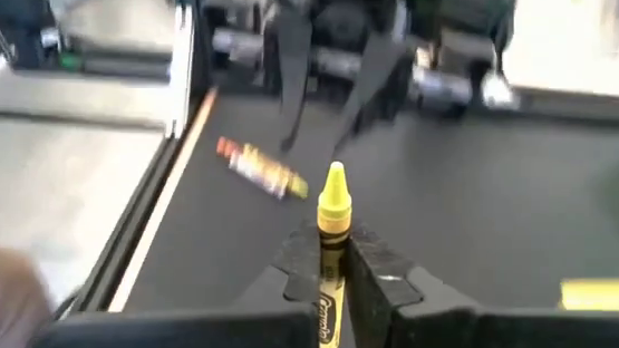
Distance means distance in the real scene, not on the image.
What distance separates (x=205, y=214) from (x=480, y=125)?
0.38 metres

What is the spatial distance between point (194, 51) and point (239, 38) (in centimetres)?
26.8

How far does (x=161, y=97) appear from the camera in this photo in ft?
6.19

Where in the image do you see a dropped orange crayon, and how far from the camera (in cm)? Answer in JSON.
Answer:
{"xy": [262, 167], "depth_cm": 39.9}

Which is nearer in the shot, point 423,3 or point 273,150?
point 423,3

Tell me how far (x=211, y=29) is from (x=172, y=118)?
0.23 m

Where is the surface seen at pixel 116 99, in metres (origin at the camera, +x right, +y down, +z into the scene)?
(-0.995, -0.382, 1.838)

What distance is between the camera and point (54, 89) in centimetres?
187.0

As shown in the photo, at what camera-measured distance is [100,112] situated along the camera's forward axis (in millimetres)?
1756

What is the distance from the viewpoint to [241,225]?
1.149ft

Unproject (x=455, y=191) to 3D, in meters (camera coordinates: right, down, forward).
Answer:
(0.162, 0.019, 0.407)

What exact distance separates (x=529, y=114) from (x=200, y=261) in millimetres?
472

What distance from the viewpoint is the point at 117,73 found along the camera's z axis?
50.8 centimetres

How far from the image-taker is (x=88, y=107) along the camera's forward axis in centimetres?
177.9

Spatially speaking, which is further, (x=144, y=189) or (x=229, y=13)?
(x=144, y=189)

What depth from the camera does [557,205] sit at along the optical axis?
1.325ft

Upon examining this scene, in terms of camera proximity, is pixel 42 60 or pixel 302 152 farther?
pixel 42 60

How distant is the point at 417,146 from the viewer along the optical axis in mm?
461
